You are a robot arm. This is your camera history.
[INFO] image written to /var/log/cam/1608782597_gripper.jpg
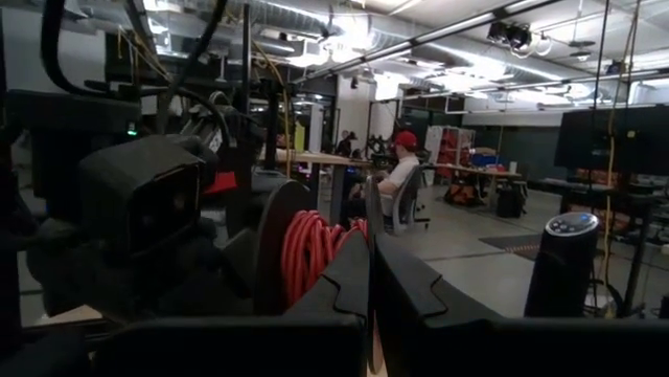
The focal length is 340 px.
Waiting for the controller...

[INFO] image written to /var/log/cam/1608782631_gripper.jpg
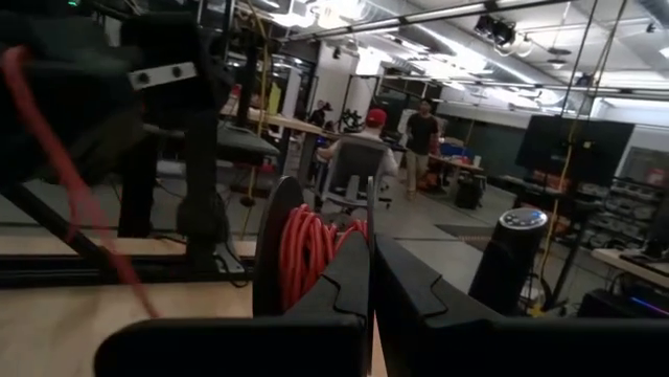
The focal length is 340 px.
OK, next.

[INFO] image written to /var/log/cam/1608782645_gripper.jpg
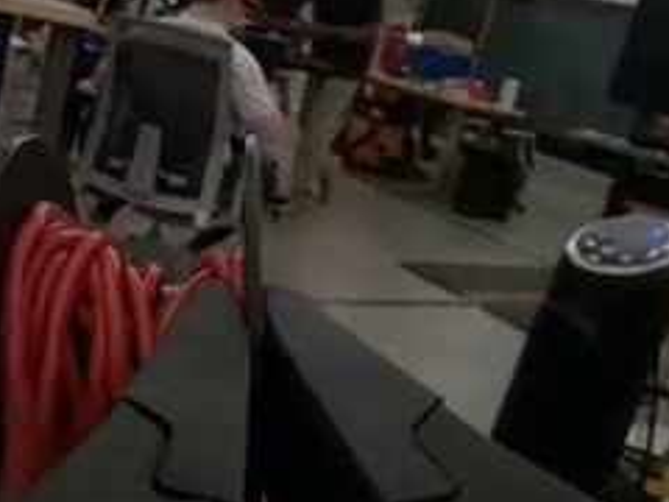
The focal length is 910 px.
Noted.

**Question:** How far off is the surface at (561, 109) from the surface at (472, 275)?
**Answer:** 138 cm

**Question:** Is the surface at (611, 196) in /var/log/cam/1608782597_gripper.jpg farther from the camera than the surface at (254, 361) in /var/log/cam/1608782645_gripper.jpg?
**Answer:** yes

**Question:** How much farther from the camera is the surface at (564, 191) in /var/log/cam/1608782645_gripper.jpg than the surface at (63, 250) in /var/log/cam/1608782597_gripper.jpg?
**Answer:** 626 cm

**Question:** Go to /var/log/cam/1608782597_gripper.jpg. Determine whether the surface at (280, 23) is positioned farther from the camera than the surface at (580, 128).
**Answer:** yes

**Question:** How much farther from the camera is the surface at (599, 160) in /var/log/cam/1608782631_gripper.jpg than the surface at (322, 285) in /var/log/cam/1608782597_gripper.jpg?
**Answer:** 215 cm

